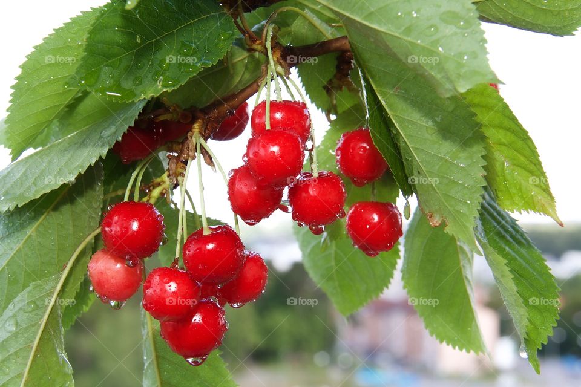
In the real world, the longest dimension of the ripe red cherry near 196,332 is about 0.020 meters.
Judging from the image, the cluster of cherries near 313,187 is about 0.056 meters long.
